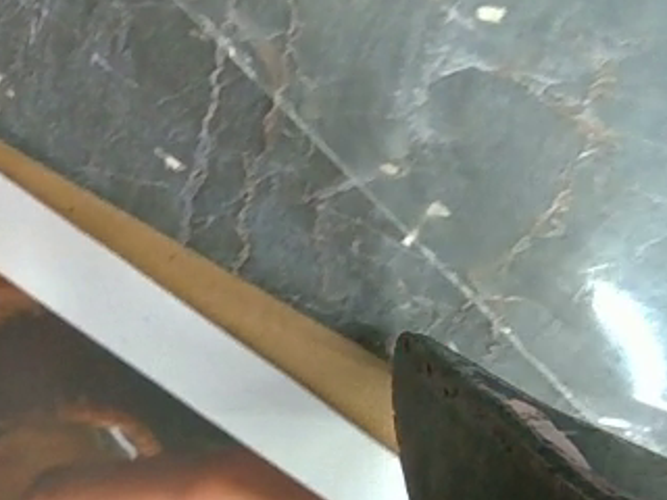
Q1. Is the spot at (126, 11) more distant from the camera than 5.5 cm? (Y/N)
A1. Y

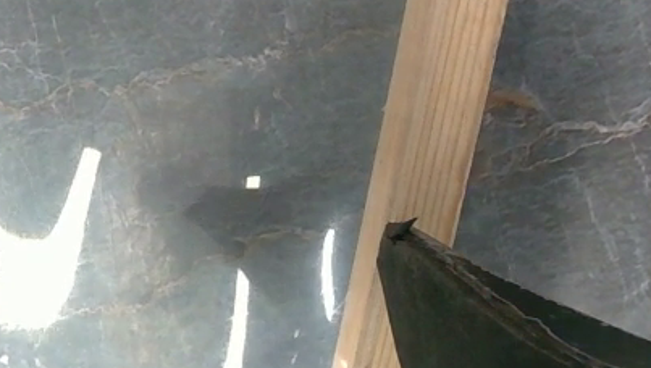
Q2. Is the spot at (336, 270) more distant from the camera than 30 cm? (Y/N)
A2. N

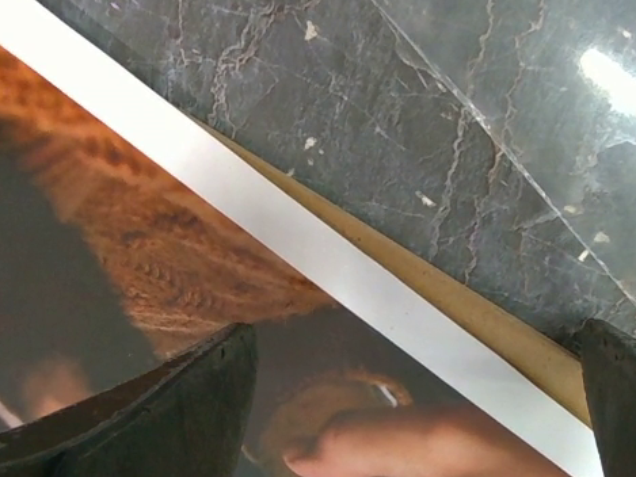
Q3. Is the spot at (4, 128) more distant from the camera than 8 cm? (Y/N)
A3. Y

